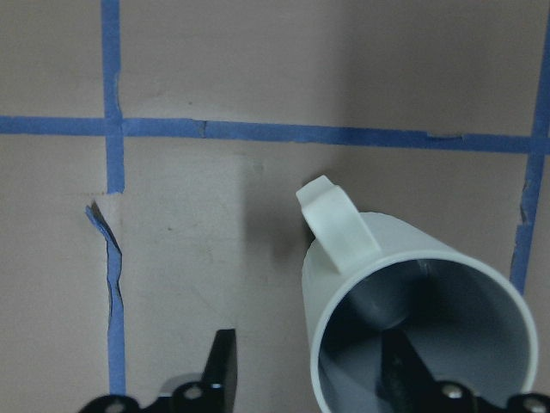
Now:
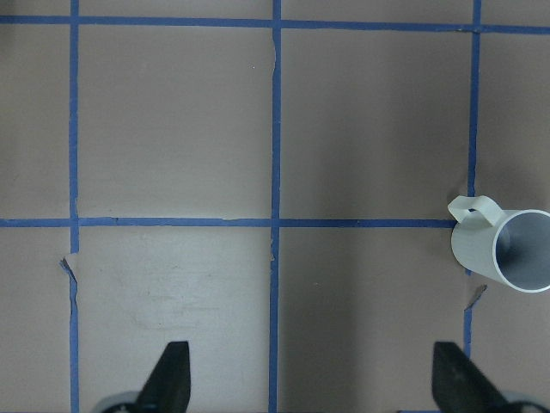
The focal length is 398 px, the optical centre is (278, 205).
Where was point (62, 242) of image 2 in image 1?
[91, 168]
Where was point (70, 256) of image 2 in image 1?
[106, 199]
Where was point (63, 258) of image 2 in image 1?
[92, 202]
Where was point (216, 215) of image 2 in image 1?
[415, 121]
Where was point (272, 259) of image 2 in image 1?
[520, 218]
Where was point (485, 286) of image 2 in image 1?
out of view
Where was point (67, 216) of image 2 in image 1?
[100, 113]
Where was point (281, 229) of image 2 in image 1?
[546, 156]
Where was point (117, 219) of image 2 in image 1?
[203, 124]
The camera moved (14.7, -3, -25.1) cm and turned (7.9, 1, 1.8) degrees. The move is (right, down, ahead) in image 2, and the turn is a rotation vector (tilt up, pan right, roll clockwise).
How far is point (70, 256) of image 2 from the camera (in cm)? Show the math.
In image 1: (106, 199)
Lens distortion: small
With the camera's turn undone = (106, 199) rotated by (-7.9, -1, -1.8) degrees = (97, 260)
Disparity in x = 97 − 70 = 27 px
Pixels from centre = 97 − 278 = -181 px
Depth = (focal length × move right − pixels from centre × move ahead) / disparity = (398 × 14.7 − (-181) × (-25.1)) / 27 = (5850.6 − 4543.1) / 27 = 1307.5 / 27 = 48.4 cm
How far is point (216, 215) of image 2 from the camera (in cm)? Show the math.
In image 1: (415, 121)
Lens distortion: small
With the camera's turn undone = (415, 121) rotated by (-7.9, -1, -1.8) degrees = (403, 173)
Disparity in x = 403 − 216 = 187 px
Pixels from centre = 403 − 278 = 125 px
Depth = (focal length × move right − pixels from centre × move ahead) / disparity = (398 × 14.7 − 125 × (-25.1)) / 187 = (5850.6 − (-3137.5)) / 187 = 8988.1 / 187 = 48.1 cm
